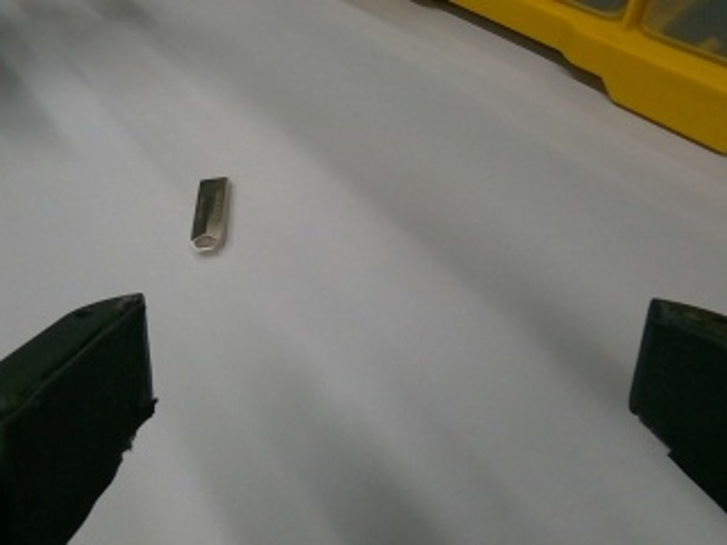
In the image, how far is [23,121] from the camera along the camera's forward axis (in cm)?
24.8

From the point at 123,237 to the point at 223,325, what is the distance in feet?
0.21

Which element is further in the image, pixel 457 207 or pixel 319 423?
pixel 457 207

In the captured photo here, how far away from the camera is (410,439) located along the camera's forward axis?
142mm

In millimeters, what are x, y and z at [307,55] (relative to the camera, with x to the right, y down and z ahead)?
(-30, -116, 262)

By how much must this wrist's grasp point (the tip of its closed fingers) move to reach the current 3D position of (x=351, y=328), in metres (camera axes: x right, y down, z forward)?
(-0.008, 0.012, 0.051)

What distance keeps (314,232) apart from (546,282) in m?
0.09

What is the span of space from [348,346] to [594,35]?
170 mm

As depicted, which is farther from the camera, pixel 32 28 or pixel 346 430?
pixel 32 28

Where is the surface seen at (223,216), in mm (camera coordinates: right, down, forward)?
(-55, -22, 193)

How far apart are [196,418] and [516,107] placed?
0.606 ft

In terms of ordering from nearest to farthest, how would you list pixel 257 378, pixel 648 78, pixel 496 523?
pixel 496 523, pixel 257 378, pixel 648 78

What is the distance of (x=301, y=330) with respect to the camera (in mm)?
165

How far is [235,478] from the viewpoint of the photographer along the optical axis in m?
0.14

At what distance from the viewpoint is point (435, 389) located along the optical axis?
15.0 cm

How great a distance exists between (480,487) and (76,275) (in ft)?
0.53

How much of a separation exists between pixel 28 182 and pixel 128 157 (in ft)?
0.15

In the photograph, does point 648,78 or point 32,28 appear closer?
point 648,78

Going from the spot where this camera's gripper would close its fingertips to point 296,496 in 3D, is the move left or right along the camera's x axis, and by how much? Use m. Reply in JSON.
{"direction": "left", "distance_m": 0.022}

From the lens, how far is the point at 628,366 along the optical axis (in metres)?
0.15

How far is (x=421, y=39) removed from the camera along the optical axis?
26.3cm

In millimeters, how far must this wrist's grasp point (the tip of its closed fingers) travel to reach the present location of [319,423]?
54

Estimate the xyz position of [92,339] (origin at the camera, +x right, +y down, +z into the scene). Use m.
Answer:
(-0.039, 0.010, 0.069)

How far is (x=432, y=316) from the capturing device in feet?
0.54

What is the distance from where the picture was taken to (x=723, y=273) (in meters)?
0.17

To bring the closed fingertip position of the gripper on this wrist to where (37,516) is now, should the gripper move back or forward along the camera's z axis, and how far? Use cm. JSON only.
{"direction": "back", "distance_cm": 5.6}

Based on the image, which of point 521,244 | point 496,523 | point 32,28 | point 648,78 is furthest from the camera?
point 32,28
